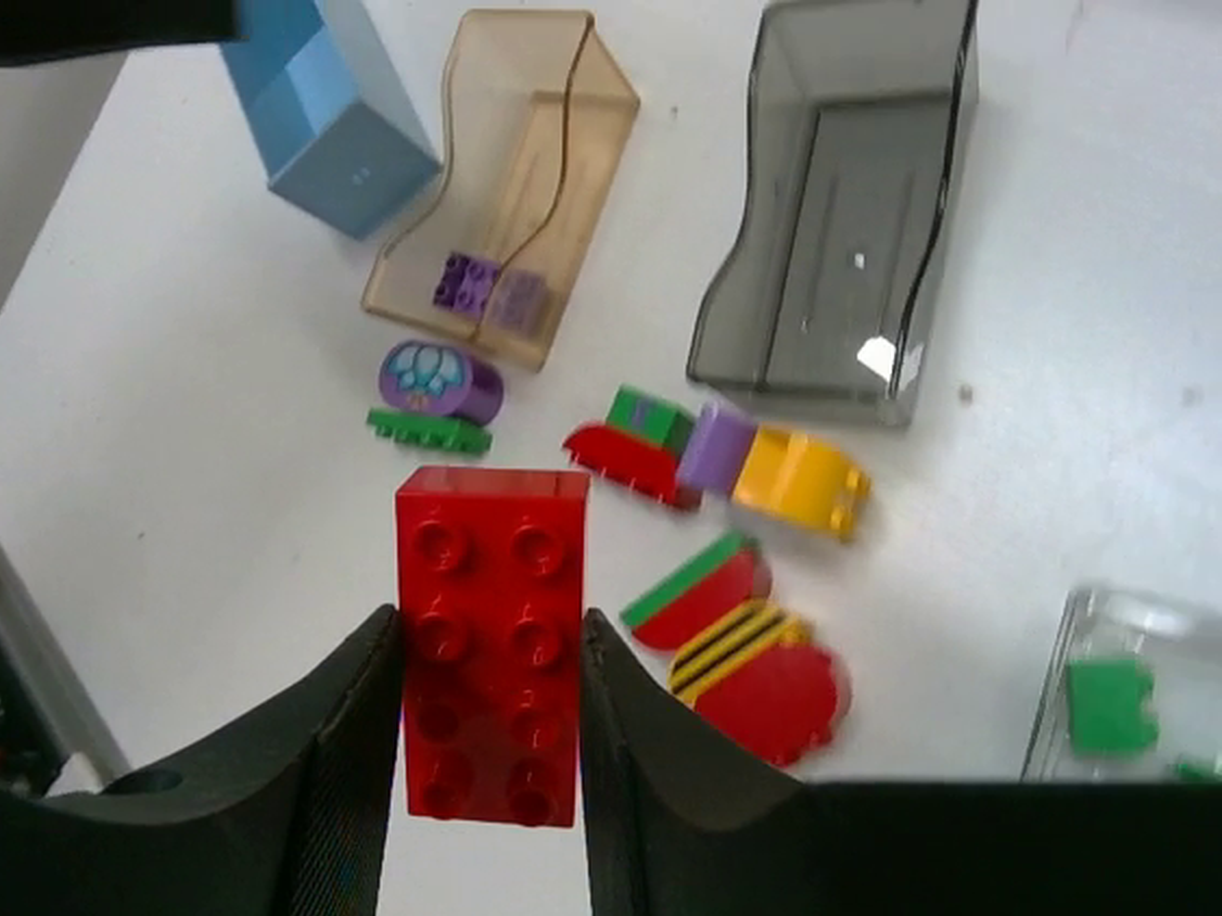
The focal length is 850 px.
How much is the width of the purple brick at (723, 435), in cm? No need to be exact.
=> 2 centimetres
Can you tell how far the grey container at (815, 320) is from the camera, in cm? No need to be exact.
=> 38 centimetres
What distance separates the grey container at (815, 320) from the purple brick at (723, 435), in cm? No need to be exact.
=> 9 centimetres
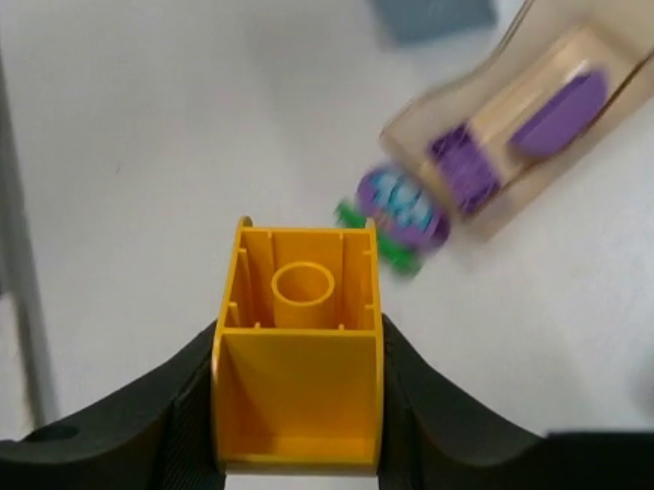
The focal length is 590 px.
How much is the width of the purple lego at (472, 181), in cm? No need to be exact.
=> 3 centimetres
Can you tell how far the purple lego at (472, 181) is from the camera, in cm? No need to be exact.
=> 37 centimetres
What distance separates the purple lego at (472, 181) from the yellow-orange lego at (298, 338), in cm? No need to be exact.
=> 29 centimetres
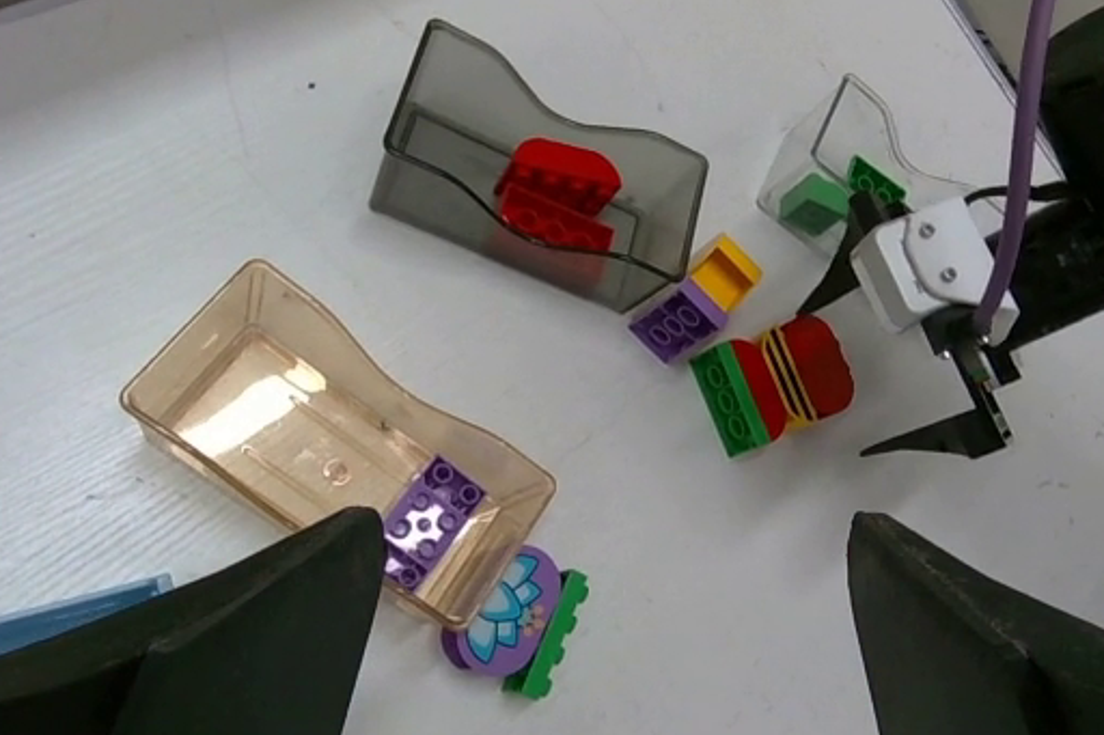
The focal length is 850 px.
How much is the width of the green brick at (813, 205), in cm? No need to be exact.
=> 4 centimetres
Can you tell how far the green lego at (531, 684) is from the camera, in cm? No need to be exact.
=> 39 centimetres
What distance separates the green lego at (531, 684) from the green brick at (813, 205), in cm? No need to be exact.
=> 34 centimetres
